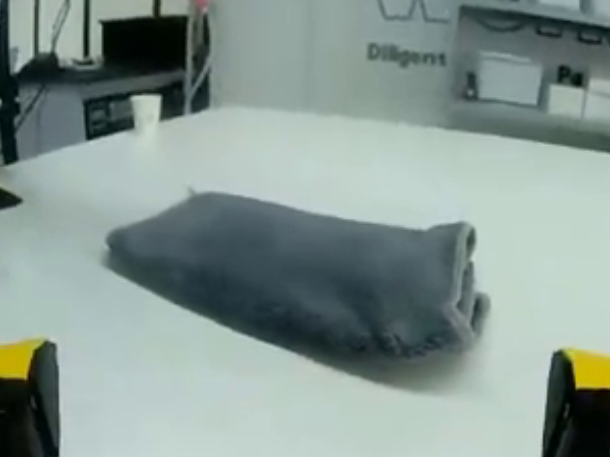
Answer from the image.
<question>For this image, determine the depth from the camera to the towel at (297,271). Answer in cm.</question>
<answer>36.1 centimeters</answer>
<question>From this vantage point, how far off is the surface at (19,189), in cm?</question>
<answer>55.4 centimeters</answer>
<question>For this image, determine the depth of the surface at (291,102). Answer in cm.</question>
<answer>285.5 centimeters</answer>
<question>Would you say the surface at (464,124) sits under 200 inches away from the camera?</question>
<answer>Yes</answer>
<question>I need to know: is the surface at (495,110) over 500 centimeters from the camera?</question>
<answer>No</answer>
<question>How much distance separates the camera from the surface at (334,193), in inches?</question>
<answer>24.8 inches</answer>
